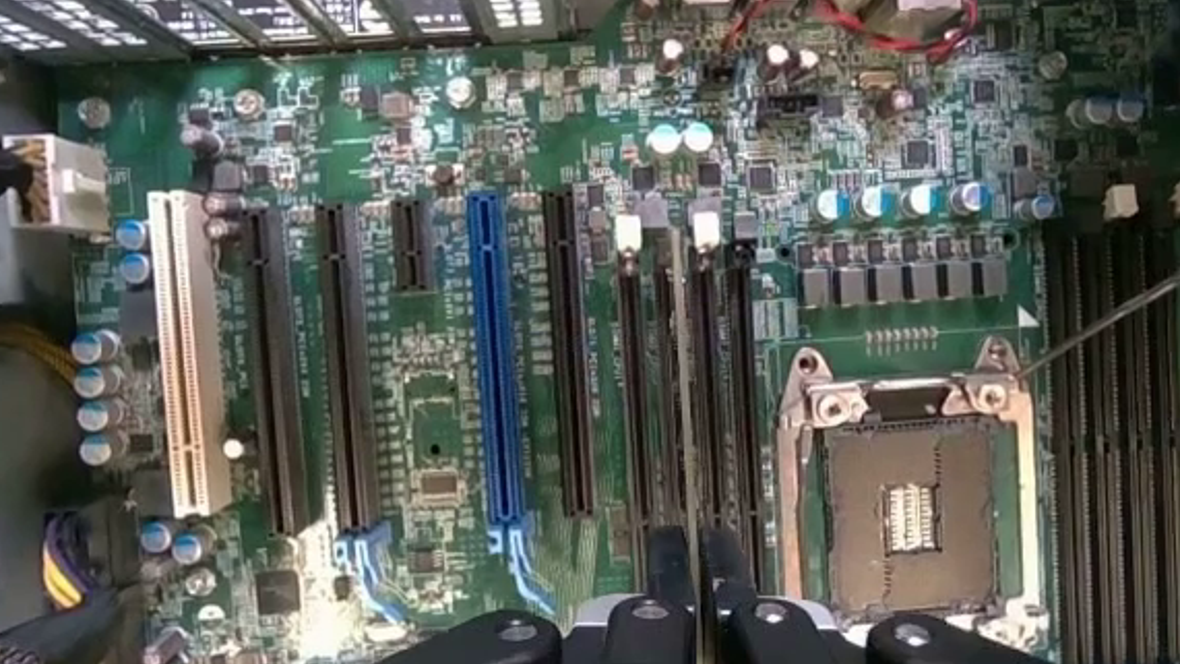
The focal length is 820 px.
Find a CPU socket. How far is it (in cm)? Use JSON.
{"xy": [908, 493], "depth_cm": 23.7}
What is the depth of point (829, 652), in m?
0.100
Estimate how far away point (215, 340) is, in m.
0.224
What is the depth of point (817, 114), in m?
0.233
